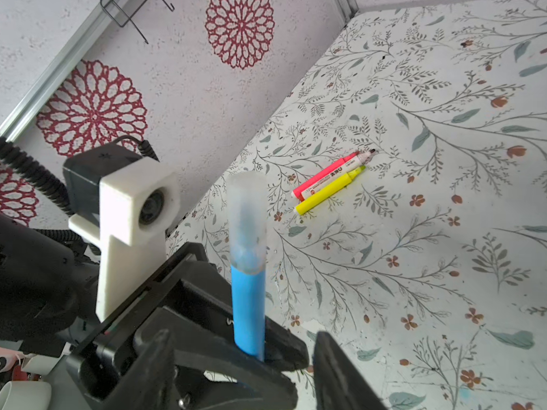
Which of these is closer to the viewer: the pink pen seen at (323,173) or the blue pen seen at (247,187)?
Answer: the blue pen
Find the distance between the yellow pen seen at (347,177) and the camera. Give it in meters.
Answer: approximately 0.405 m
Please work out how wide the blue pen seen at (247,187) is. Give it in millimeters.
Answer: approximately 14 mm
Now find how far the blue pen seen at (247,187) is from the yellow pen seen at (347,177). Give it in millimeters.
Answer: approximately 349 mm
